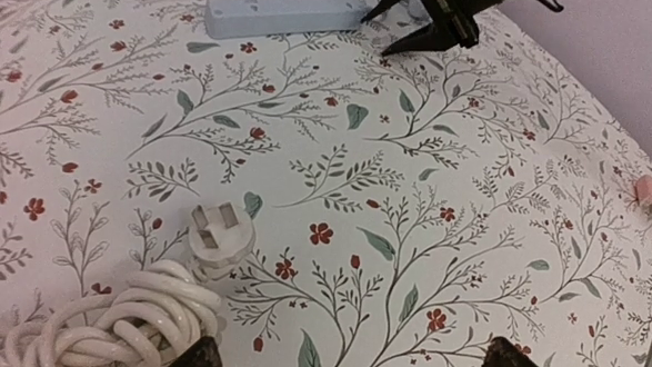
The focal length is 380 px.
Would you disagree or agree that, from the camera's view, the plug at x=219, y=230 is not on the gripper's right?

agree

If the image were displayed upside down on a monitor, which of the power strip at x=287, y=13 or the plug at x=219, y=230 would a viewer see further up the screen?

the plug

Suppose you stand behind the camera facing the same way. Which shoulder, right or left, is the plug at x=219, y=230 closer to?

left

